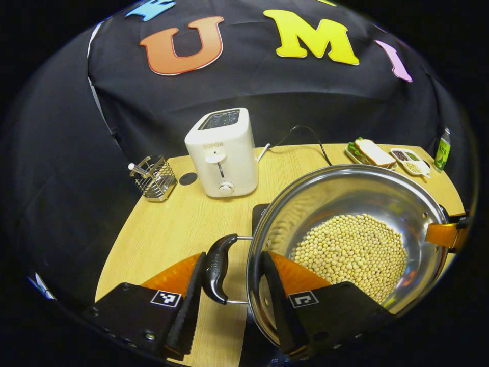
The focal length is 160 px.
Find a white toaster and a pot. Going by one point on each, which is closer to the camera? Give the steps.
White toaster: at (219, 141), depth ≈ 24.4 cm
Pot: at (344, 189), depth ≈ 18.5 cm
Compare the depths: 18.5 < 24.4
Closer to the camera: pot
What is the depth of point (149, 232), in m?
0.28
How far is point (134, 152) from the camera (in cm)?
53.5
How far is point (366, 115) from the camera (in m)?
0.43
